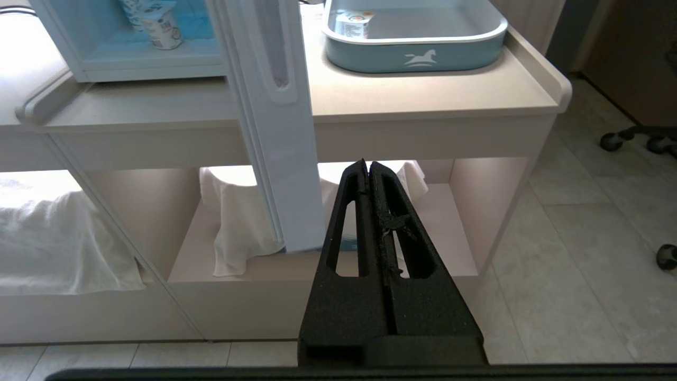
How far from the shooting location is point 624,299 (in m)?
1.23

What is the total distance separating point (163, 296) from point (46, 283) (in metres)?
0.30

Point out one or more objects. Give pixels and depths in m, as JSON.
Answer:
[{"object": "similar small cup", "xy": [354, 24], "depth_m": 0.638}, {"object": "blue-grey tray", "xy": [412, 52], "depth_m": 0.595}]

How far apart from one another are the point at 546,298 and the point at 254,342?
3.430 feet

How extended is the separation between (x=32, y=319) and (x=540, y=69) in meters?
1.47

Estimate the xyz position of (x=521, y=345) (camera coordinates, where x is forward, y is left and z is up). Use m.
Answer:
(1.140, -0.608, -0.511)

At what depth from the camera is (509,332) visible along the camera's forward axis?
116.8cm

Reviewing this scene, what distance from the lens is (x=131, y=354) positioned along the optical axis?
3.773ft

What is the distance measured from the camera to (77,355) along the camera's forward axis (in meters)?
1.16

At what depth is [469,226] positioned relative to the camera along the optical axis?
3.053 feet

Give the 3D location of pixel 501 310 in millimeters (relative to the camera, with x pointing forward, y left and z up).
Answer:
(1217, -576, -421)

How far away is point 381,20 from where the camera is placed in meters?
0.80

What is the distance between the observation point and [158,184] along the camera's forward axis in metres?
0.87

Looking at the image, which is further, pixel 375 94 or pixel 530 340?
pixel 530 340

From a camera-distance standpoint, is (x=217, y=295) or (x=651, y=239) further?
(x=651, y=239)

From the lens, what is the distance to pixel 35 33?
2.847 ft

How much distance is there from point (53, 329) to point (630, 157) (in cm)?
247.3

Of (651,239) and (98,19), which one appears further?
(651,239)
